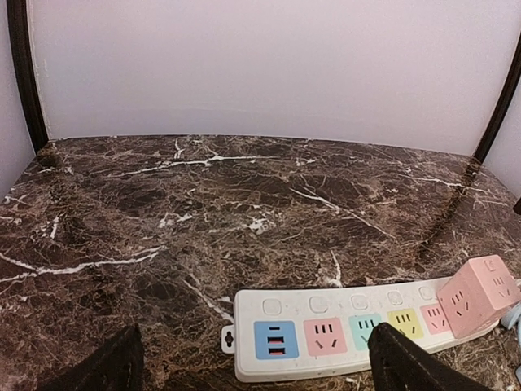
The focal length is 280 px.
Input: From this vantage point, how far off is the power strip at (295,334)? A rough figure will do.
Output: 21 cm
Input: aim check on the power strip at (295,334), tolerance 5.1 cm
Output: No
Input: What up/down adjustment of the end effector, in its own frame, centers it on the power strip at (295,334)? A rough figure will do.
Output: Down 10 cm
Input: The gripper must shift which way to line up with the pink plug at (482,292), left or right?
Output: Right
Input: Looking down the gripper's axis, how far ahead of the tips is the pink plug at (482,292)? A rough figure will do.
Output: 7 cm
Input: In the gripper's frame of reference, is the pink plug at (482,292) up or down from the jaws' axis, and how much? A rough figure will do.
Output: Down 6 cm
